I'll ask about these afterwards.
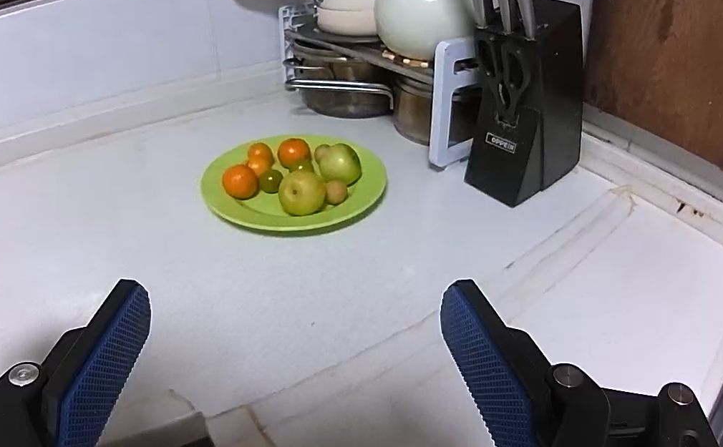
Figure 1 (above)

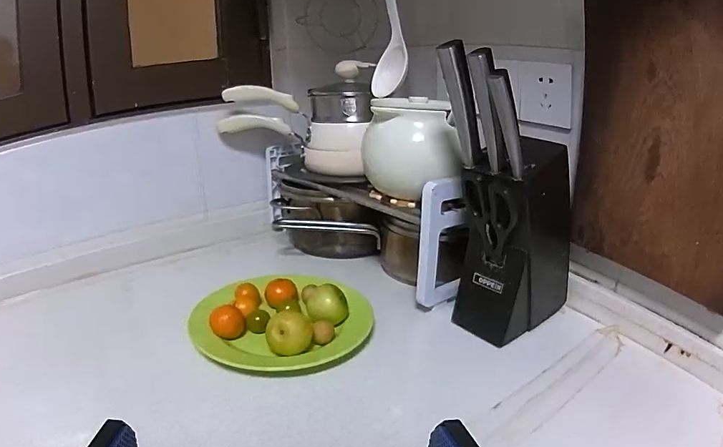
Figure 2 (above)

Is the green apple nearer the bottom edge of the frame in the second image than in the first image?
Yes
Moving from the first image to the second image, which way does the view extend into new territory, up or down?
Up
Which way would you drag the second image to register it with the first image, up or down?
Up
